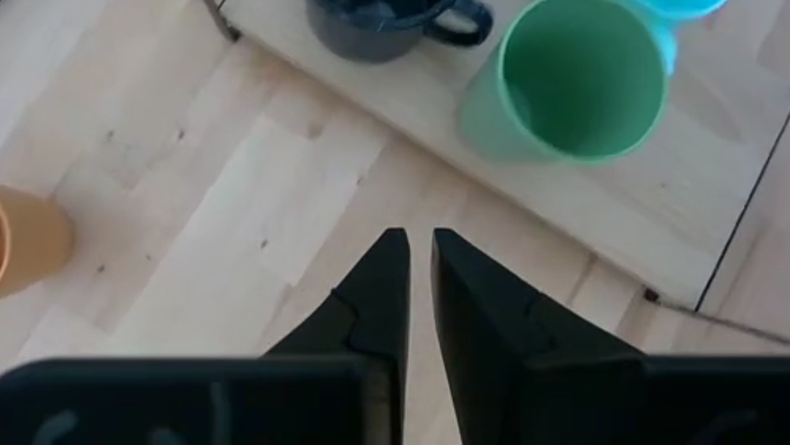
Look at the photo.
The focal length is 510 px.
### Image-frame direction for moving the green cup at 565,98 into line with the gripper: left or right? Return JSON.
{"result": "left"}

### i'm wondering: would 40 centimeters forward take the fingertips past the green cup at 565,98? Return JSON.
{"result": true}

